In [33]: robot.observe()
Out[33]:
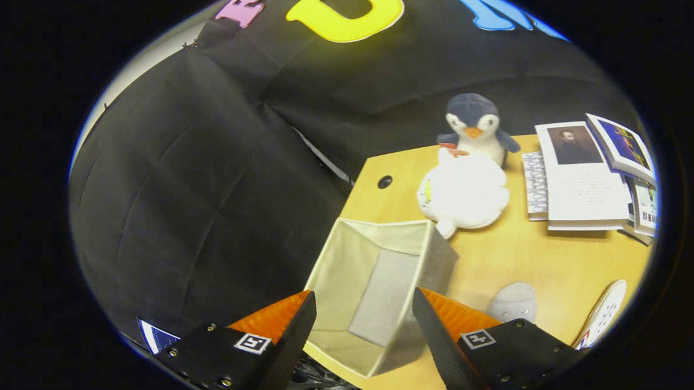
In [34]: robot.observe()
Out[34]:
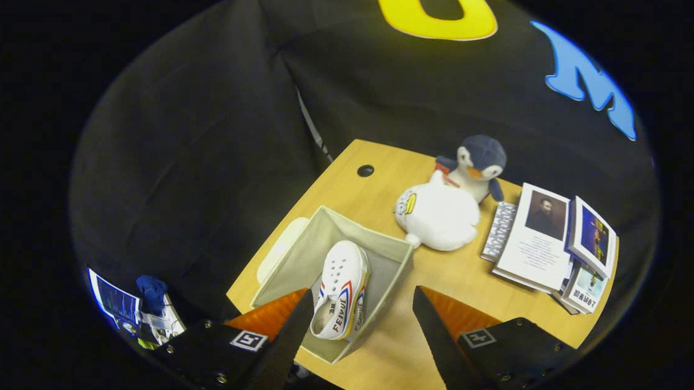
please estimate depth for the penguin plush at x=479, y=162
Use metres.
0.324 m
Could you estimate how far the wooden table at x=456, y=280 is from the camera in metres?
0.361 m
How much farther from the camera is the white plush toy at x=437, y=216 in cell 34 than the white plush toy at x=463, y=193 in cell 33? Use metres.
0.067 m
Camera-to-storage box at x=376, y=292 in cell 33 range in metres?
0.383 m
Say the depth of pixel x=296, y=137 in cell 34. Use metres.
0.947 m
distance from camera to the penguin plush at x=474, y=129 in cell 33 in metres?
0.288 m
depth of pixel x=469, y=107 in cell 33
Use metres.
0.273 m
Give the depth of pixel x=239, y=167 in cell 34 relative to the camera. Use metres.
0.814 m
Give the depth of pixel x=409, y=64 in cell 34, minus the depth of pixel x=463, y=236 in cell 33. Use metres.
0.094 m
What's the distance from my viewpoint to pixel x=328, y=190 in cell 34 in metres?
0.664 m
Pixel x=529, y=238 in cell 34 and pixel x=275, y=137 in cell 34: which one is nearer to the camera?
Pixel x=529, y=238 in cell 34
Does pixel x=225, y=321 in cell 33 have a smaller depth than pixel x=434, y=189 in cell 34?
No
